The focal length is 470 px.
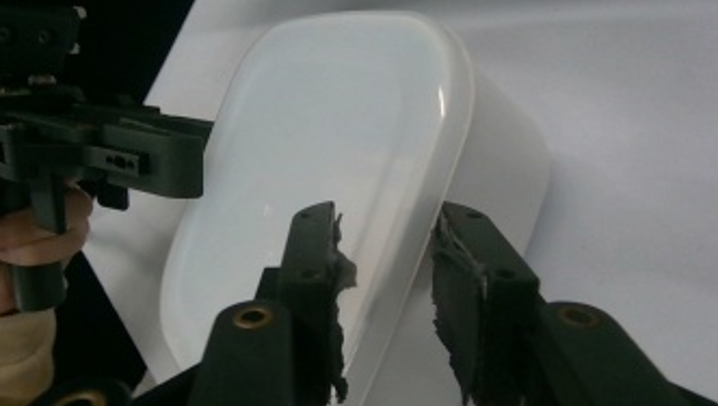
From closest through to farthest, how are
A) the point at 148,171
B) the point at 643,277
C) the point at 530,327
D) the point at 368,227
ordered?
the point at 530,327
the point at 368,227
the point at 643,277
the point at 148,171

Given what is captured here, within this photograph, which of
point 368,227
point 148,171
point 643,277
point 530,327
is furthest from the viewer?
point 148,171

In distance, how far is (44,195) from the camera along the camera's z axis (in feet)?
0.588

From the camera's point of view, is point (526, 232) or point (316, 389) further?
point (526, 232)

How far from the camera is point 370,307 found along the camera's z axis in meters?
0.109

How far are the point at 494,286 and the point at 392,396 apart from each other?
0.069 m

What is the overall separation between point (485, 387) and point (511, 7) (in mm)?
176

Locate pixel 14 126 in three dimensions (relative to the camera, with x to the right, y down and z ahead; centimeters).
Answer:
(-12.6, -2.8, 16.9)

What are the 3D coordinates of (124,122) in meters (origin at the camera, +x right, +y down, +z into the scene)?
(-0.096, -0.033, 0.189)

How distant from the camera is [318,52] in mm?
158

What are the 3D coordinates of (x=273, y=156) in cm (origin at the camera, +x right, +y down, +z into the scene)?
(-2.9, -1.6, 15.8)

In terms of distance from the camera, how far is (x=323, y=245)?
0.268ft

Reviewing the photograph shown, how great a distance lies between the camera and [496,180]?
0.403 ft

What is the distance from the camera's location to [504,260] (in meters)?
0.075

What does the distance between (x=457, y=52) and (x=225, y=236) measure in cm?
10.0

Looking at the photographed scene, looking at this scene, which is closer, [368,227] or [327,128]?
[368,227]

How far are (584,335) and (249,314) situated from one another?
1.84 inches

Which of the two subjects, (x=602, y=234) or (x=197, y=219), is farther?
(x=197, y=219)

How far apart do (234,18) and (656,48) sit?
33.5 cm

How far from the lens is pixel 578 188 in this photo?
0.156m

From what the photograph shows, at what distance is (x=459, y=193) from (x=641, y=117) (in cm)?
7.6

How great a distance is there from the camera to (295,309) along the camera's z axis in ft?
0.232

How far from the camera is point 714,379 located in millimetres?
116
